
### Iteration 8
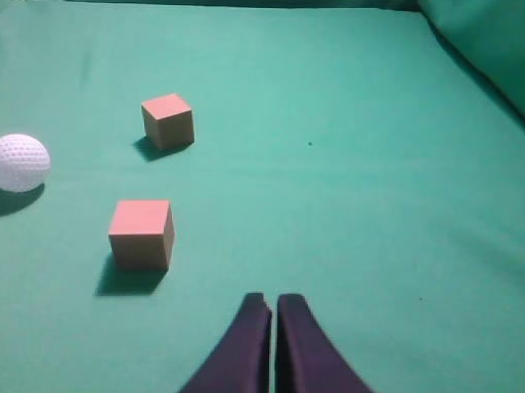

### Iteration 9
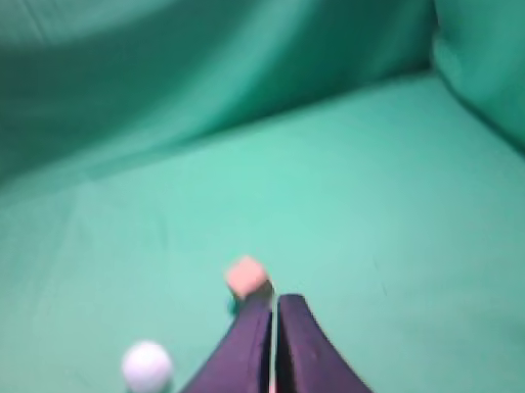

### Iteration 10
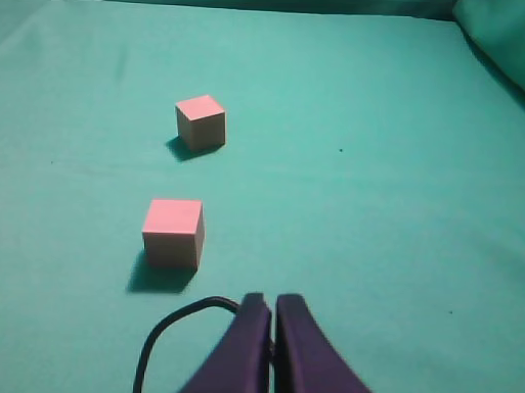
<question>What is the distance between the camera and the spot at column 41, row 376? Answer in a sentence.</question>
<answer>The spot at column 41, row 376 lies at roughly 0.242 meters from the camera.</answer>
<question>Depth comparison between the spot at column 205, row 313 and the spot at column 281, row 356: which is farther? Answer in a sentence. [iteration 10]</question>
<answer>Given the spot at column 205, row 313 and the spot at column 281, row 356, the farther one from the lens is the spot at column 205, row 313.</answer>
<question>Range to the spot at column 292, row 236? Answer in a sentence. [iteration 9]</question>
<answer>Measured from the camera, the spot at column 292, row 236 is 0.444 meters away.</answer>
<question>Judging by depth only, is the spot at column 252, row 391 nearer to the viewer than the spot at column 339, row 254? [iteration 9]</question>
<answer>yes</answer>
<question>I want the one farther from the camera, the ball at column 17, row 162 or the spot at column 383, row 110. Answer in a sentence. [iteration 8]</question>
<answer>Between the ball at column 17, row 162 and the spot at column 383, row 110, the object deeper in the scene is the spot at column 383, row 110.</answer>
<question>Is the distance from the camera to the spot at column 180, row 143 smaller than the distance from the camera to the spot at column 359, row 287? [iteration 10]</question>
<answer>no</answer>
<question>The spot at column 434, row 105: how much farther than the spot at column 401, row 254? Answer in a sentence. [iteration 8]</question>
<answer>The range offset of the spot at column 434, row 105 beyond the spot at column 401, row 254 is 0.144 meters.</answer>
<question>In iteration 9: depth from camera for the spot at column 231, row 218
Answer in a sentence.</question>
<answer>The camera is separated from the spot at column 231, row 218 by 0.476 meters.</answer>
